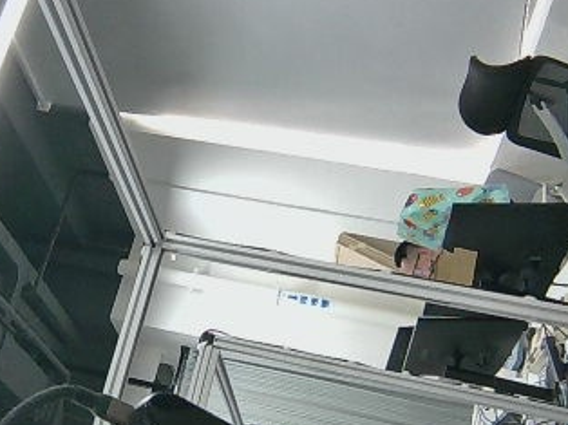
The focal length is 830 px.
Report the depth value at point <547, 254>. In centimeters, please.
~235.0 centimeters
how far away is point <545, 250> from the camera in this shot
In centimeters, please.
~233.9 centimeters
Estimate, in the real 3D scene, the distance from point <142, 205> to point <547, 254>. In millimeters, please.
~1344 millimeters
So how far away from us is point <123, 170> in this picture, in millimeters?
~1281 millimeters
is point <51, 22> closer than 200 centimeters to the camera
yes
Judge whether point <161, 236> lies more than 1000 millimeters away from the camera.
yes
